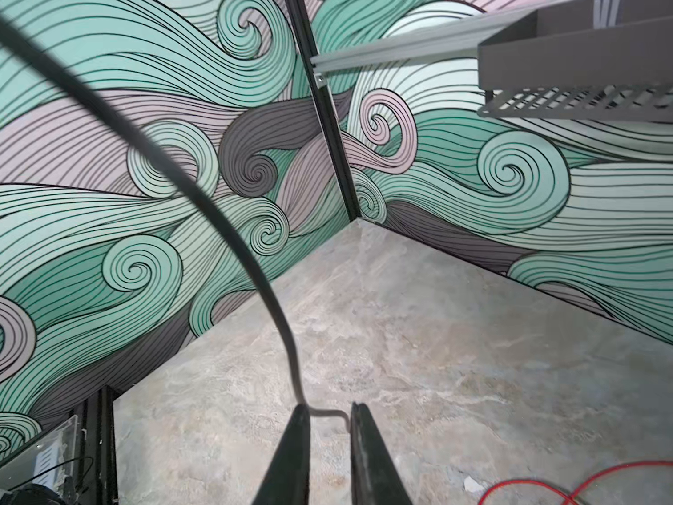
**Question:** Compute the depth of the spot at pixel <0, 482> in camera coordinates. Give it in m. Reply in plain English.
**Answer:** The camera sees the spot at pixel <0, 482> at a depth of 0.556 m.

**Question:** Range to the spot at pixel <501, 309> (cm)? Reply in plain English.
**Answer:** In this image, the depth of the spot at pixel <501, 309> is roughly 52.6 cm.

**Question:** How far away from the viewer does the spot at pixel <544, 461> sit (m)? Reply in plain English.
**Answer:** The spot at pixel <544, 461> sits 0.360 m from the camera.

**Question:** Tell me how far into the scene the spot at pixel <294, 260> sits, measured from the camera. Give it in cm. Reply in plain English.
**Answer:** The spot at pixel <294, 260> appears at a camera distance of 86.1 cm.

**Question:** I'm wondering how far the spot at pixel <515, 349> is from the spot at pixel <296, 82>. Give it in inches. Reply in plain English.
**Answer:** Measured in 3D, the distance from the spot at pixel <296, 82> to the spot at pixel <515, 349> is 26.5 in.

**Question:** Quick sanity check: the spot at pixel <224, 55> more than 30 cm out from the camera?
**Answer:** Yes

